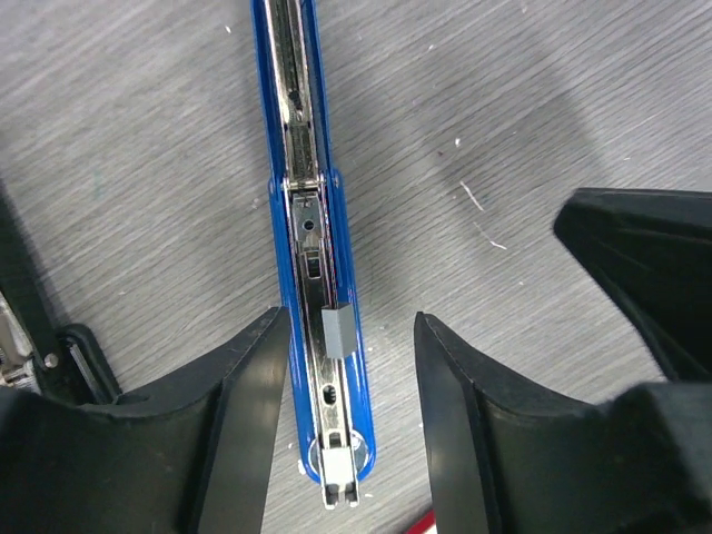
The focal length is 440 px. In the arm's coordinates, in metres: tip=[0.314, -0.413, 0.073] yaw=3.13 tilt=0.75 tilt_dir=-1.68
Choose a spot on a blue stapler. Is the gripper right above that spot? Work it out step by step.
Blue stapler: pixel (307, 200)
Where the gripper would land: (344, 301)
Error right in the image ≈ -0.014 m
Error up in the image ≈ 0.040 m
Image right, in the arm's axes = (cos(yaw), sin(yaw)) = (cos(3.13), sin(3.13)) = (-1.000, 0.012)
Image up, in the arm's axes = (-sin(yaw), cos(yaw)) = (-0.012, -1.000)
Move = error right × image right + error up × image up = -0.014 × (-1.000, 0.012) + 0.040 × (-0.012, -1.000) = (0.014, -0.040) m
Goal = tip + move = (0.314, -0.413) + (0.014, -0.040) = (0.328, -0.453) m
Distance to move = √(0.014² + (-0.040)²) = 0.042 m
Lined up (within 0.02 m)? 0.042 ≥ 0.02, so no
